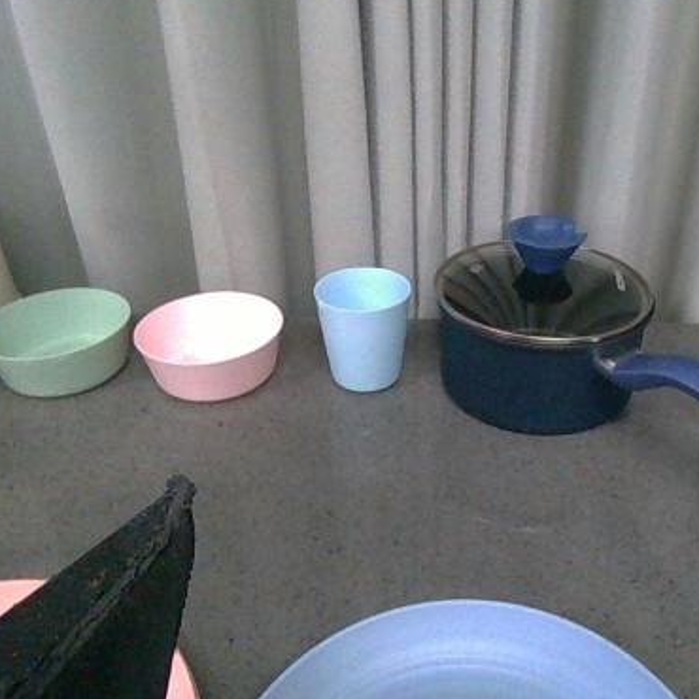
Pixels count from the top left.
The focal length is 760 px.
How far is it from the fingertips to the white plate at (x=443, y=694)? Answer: 31.1 cm
